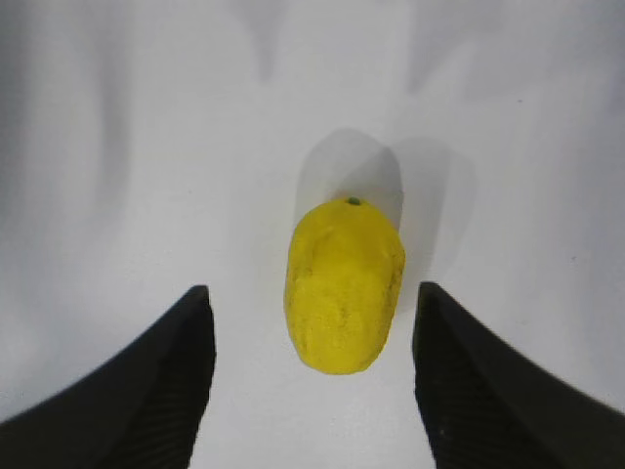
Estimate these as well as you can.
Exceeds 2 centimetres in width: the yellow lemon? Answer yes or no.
Yes.
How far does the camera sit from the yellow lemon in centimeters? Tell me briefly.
About 16.3 centimetres.
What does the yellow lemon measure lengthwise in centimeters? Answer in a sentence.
It's 6.4 centimetres long.
